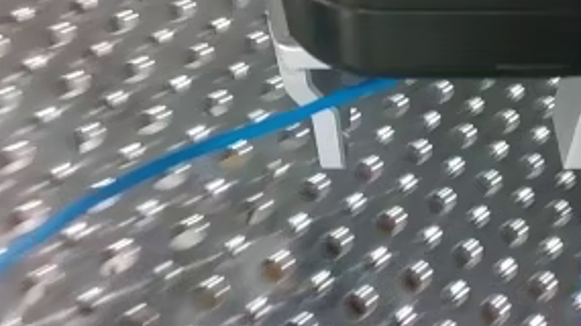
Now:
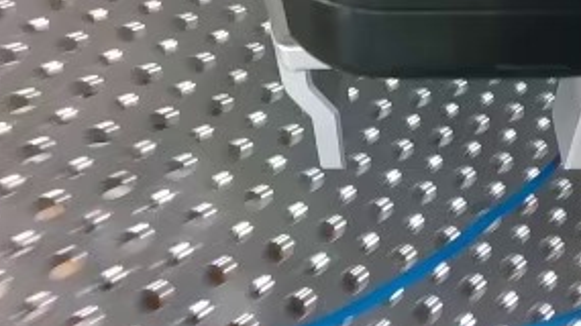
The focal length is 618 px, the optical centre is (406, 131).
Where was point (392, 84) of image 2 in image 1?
out of view
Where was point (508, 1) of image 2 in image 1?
on the gripper
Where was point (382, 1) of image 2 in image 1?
on the gripper
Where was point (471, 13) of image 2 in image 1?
on the gripper
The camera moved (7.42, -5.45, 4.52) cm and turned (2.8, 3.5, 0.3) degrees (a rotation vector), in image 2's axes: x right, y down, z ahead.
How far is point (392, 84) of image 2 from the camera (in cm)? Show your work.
Same point in image 1: out of view, so can't triangulate
Depth by eye ≈ 26.1 cm
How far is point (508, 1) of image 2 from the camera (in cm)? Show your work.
Same point in image 1: it moves with the camera, so can't triangulate
Depth by eye ≈ 8.1 cm
